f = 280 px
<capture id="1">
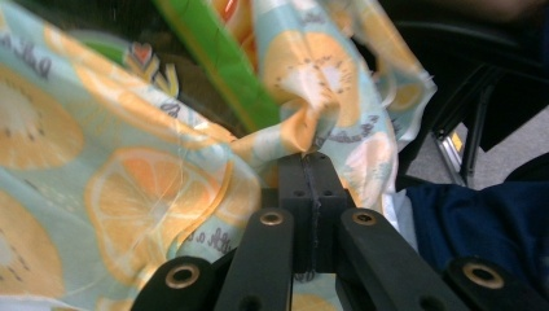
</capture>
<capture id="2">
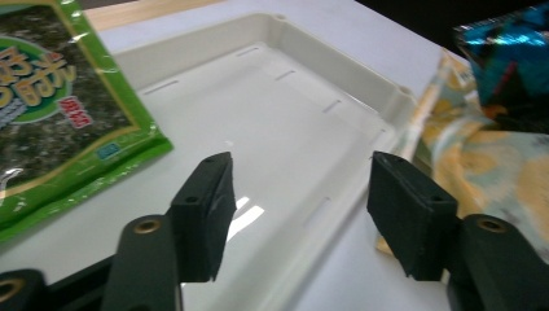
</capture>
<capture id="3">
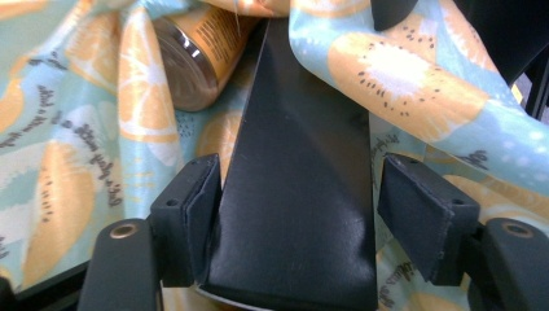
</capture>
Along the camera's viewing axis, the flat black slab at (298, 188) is 9 centimeters out.
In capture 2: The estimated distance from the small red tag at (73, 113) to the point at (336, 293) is 20 centimeters.
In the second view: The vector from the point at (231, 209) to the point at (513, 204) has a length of 16 centimeters.
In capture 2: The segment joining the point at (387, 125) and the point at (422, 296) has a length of 17 centimeters.
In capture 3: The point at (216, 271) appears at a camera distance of 7 centimeters.
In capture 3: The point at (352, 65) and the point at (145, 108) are 8 centimeters apart.
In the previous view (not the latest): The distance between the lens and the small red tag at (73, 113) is 17 centimeters.
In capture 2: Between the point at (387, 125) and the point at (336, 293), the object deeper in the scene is the point at (387, 125).
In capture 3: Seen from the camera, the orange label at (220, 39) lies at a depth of 15 centimeters.
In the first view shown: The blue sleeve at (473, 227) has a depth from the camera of 28 centimeters.
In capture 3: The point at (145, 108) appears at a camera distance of 11 centimeters.
